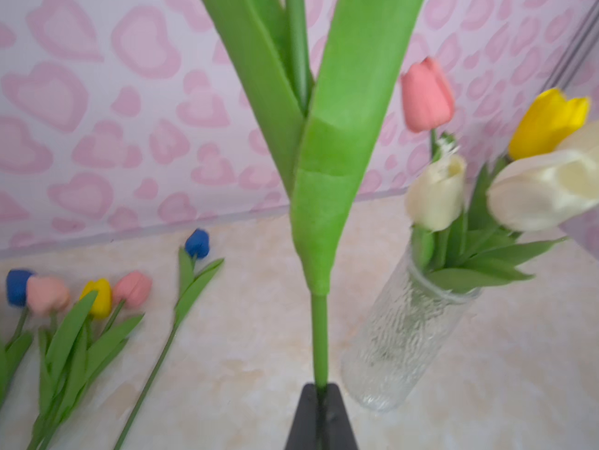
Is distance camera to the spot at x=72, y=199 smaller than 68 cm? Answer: yes
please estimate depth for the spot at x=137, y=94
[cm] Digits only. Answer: 39.8
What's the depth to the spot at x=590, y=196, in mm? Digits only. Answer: 117
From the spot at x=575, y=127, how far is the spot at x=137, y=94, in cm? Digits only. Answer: 43.6
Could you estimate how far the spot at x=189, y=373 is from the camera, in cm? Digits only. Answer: 35.9
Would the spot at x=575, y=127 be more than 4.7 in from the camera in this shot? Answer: yes
